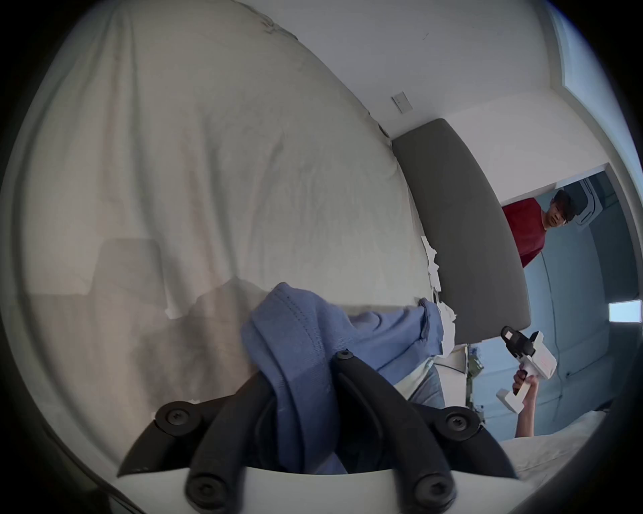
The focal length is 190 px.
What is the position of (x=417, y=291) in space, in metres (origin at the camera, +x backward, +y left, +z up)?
(-0.539, -0.296, -0.105)

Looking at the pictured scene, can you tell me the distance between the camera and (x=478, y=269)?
2.463ft

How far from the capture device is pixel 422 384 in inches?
16.45

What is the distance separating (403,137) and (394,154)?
17.3cm

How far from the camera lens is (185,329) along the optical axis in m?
0.096

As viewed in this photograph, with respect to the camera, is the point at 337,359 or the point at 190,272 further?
the point at 190,272

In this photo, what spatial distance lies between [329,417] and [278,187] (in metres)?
0.205

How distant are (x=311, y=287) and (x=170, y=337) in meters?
0.139

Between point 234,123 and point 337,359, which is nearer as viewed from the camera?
point 337,359

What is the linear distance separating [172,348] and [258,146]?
0.691 ft

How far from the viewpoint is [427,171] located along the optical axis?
1030 mm

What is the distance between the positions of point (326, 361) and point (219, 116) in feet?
0.798

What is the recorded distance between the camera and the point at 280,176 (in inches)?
8.03

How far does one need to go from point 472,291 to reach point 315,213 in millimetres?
950

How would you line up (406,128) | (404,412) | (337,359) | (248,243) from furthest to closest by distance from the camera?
(406,128), (248,243), (337,359), (404,412)

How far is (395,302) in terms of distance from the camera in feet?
1.209

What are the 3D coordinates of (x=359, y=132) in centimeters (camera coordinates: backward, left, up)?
(-58.7, -13.8, 45.6)

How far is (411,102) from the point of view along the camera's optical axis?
955 millimetres

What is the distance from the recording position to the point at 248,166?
17.0 cm

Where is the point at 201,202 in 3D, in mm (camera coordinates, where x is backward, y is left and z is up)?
(-125, 93, 43)

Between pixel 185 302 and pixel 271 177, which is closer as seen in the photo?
pixel 185 302

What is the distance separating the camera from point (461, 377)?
69.7cm

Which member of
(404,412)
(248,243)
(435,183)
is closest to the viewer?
(404,412)
